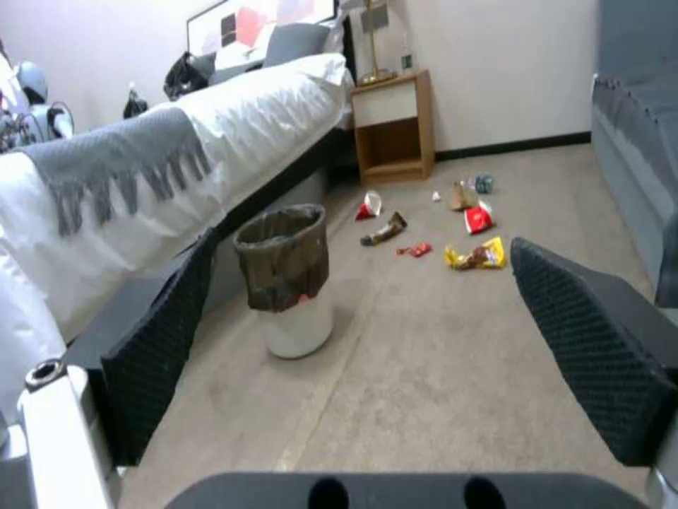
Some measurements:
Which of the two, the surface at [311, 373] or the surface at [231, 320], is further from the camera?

The surface at [231, 320].

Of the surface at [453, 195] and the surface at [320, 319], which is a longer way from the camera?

The surface at [453, 195].

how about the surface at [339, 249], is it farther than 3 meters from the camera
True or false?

False.

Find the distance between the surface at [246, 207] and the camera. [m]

1.32 meters.

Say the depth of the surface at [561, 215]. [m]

1.25 meters.

